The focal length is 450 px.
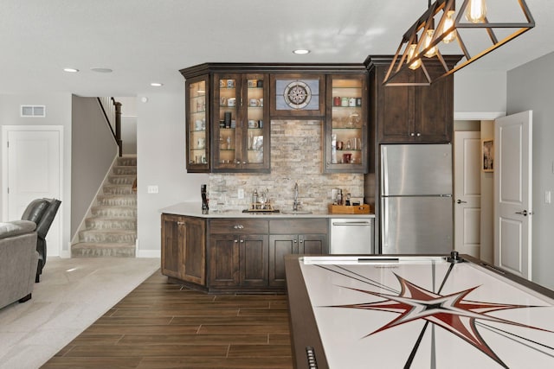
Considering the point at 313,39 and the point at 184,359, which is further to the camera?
the point at 313,39

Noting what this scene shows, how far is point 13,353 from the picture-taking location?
3.32 meters

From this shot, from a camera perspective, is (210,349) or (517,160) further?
(517,160)

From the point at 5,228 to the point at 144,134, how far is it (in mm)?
3211

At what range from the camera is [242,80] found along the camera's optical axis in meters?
5.25

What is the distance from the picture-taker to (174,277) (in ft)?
17.9

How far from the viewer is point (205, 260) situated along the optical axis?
5039mm

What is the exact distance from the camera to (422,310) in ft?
5.80

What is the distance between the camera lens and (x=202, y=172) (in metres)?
5.39

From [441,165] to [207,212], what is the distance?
2.70 meters

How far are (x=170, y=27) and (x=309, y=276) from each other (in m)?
2.63

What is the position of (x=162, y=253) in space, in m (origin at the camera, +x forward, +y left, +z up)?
(5.64, 1.44, -0.87)

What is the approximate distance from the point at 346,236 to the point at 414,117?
1524 millimetres

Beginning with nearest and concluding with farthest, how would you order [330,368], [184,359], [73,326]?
[330,368]
[184,359]
[73,326]

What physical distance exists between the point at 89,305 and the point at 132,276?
1274mm

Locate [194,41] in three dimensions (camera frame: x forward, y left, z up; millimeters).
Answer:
(4309, 791, 1375)

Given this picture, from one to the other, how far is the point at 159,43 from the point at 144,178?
3211 millimetres

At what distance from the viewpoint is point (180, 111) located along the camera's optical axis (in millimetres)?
7113

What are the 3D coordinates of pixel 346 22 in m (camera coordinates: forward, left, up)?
(3.82, -0.59, 1.37)

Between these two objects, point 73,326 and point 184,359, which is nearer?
point 184,359

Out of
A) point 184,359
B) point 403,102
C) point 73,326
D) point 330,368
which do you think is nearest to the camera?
point 330,368

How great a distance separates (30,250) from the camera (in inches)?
183

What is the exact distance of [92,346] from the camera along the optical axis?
3480 mm
